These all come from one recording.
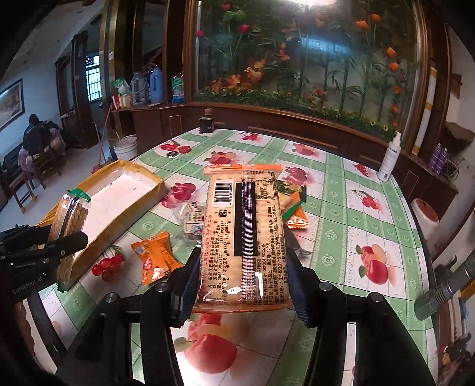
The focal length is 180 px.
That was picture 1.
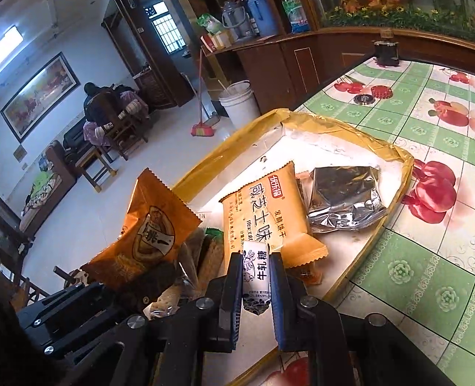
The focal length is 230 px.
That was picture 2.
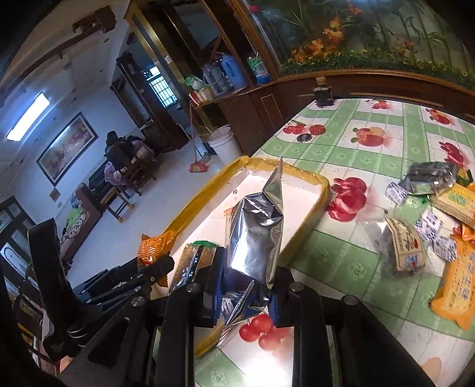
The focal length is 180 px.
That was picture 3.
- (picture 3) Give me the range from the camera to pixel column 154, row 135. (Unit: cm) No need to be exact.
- Approx. 360 centimetres
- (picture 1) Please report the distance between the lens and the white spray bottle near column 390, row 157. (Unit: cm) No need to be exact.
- Approx. 42 centimetres
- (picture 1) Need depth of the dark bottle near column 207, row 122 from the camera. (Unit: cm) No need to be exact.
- Approx. 63 centimetres
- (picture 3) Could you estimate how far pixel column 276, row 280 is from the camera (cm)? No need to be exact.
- Approx. 9 centimetres
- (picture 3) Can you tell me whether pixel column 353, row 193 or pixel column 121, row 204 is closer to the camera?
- Pixel column 353, row 193
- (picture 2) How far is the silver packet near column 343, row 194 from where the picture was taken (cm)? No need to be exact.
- Approx. 17 centimetres
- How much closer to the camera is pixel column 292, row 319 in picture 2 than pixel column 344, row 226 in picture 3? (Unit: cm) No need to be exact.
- 14 centimetres
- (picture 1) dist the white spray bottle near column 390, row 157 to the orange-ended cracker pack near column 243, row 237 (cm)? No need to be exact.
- Approx. 58 centimetres
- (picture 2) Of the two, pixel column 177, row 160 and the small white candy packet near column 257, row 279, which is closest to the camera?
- The small white candy packet near column 257, row 279
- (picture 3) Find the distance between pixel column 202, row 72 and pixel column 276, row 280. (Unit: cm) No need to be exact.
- Approx. 226 centimetres
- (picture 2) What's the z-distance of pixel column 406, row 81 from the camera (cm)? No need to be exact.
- Approx. 30 centimetres
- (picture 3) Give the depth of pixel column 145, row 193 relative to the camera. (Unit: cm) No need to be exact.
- Approx. 276 centimetres
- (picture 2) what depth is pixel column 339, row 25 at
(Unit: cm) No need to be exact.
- Approx. 92 centimetres
